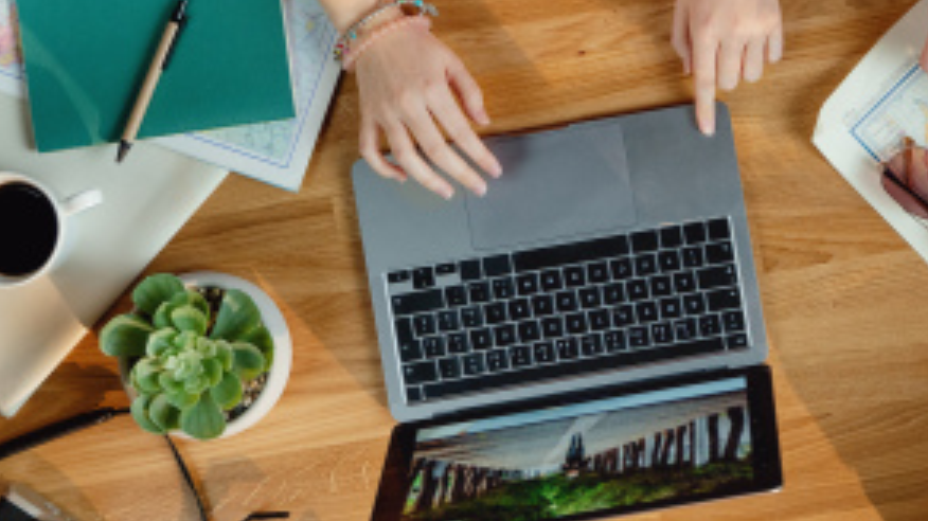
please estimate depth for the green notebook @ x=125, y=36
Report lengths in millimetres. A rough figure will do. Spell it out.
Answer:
One thousand ninety millimetres
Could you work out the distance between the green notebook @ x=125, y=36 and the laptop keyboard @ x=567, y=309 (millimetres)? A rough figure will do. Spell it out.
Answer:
Four hundred thirty-eight millimetres
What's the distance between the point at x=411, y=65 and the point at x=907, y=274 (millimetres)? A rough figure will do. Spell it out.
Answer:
Four hundred forty-six millimetres
